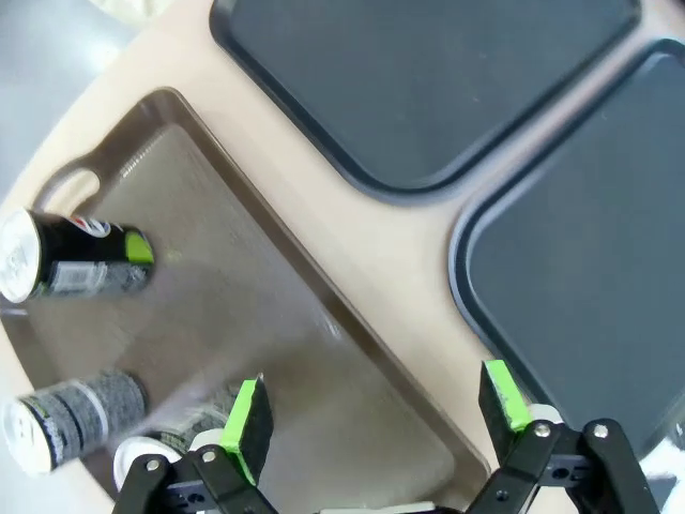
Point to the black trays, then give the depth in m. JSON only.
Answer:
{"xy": [429, 87], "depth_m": 0.251}

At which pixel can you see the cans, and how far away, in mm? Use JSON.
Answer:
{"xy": [80, 263], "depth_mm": 189}

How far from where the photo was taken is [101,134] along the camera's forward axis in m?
0.287

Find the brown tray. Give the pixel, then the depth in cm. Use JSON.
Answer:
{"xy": [289, 353], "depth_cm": 26.0}

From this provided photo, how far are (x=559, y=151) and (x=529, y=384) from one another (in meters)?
0.166

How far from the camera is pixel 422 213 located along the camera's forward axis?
253 millimetres

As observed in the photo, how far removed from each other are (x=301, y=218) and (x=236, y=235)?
48mm

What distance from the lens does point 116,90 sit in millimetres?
286

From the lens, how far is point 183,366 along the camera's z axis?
27.0 cm

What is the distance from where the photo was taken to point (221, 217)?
0.877 ft

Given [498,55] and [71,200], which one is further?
[71,200]

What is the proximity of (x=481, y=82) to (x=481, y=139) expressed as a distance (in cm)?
4.5

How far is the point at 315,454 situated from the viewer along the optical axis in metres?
0.259

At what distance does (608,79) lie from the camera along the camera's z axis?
23.4 cm

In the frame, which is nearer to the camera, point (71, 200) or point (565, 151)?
point (565, 151)

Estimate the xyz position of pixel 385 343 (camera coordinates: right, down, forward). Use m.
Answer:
(0.029, 0.054, 0.256)

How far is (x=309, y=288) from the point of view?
0.259m

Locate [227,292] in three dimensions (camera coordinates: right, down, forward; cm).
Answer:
(-8.1, 2.2, 26.6)

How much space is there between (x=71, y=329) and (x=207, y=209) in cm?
17.5
